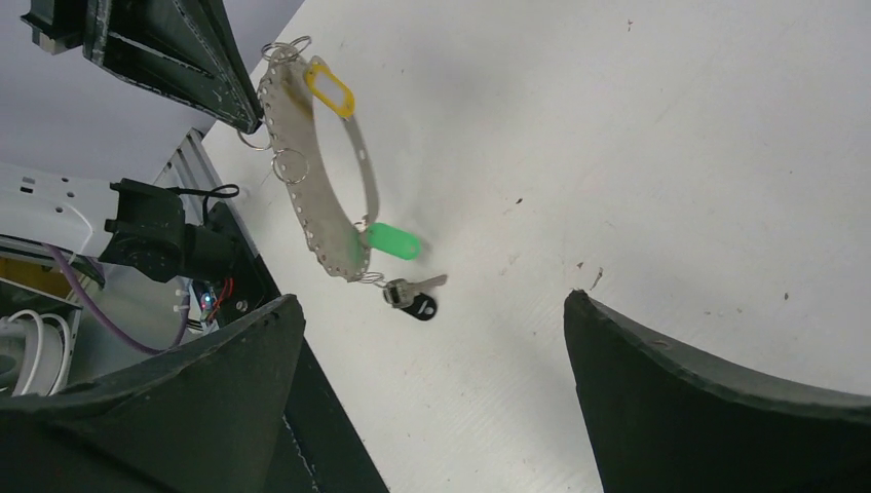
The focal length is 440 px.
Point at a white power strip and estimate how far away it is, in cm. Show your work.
Location: (51, 195)
Edge pixels: (48, 242), (60, 176)
Size in pixels = sqrt((60 - 48)^2 + (242 - 176)^2) = 67 px
Physical size ≈ 6.4 cm
Distance from the camera = focal length * physical size / size in pixels = 440 * 6.4 / 67 = 42.0 cm
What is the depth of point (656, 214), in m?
0.304
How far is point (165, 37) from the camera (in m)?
0.227
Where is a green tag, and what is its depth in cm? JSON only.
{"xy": [392, 242], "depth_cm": 38.9}
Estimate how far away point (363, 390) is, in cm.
39.2
